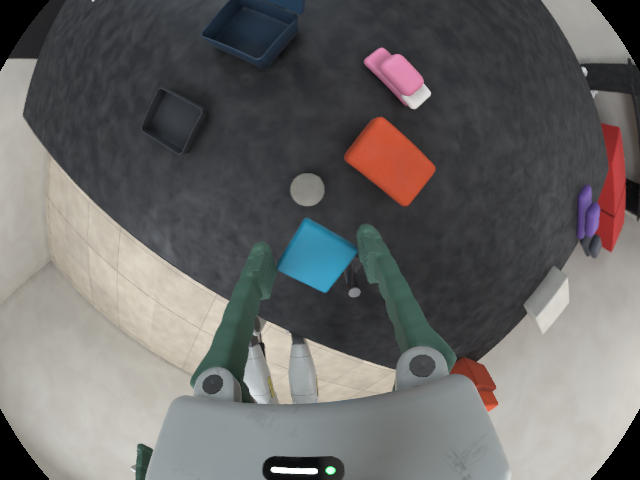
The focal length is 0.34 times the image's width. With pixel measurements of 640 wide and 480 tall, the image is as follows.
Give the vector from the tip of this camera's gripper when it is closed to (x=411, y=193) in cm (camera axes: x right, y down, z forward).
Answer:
(14.9, -8.4, 14.4)

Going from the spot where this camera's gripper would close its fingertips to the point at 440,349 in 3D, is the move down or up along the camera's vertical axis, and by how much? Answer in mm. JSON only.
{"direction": "down", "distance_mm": 31}

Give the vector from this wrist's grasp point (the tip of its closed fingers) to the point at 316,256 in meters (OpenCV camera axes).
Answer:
(0.001, 0.003, -0.005)

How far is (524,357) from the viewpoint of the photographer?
1.119m

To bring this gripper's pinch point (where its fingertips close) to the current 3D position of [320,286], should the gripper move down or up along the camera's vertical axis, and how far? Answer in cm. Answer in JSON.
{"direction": "down", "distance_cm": 3.0}

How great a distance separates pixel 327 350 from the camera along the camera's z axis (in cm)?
161.6

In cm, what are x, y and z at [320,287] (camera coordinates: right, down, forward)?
(0.0, 4.1, 18.4)

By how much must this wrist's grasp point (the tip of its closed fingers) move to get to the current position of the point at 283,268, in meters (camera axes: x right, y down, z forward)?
(-0.026, 0.013, -0.002)

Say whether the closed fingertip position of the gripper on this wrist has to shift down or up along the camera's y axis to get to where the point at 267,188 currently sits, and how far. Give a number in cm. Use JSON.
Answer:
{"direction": "up", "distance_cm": 9.9}

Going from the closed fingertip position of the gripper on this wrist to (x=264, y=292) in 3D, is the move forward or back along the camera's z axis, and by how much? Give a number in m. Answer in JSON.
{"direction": "back", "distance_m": 0.029}

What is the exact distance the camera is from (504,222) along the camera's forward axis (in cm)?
40.0

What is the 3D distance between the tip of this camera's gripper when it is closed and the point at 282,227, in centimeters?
22.8

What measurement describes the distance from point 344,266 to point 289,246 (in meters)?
0.047

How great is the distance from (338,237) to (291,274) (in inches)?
1.94

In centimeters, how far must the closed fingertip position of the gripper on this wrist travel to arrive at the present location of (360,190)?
22.7

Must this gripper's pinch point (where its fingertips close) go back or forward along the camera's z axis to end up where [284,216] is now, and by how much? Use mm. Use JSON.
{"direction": "forward", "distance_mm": 208}

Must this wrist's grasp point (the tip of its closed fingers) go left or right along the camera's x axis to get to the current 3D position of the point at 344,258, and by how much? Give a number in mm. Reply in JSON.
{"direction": "right", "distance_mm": 23}

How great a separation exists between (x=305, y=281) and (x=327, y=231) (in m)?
0.047

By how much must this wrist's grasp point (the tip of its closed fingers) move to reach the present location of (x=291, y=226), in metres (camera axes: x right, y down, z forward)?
(-0.048, -0.034, 0.216)

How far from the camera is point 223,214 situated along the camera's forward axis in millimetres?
378
